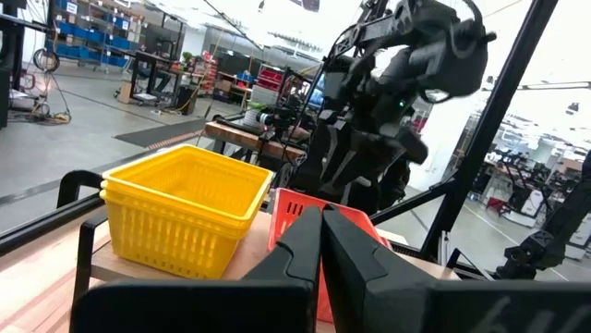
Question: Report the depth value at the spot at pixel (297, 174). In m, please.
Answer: In camera coordinates, the spot at pixel (297, 174) has a depth of 0.73 meters.

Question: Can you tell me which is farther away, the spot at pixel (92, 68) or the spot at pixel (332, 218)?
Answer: Of the spot at pixel (92, 68) and the spot at pixel (332, 218), the camera is farther from the spot at pixel (92, 68).

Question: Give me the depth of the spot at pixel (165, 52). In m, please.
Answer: Judging by eye, the spot at pixel (165, 52) is 5.08 meters from the camera.

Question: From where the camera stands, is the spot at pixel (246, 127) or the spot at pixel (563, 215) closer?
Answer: Measured from the camera, the closer of the spot at pixel (246, 127) and the spot at pixel (563, 215) is the spot at pixel (563, 215).

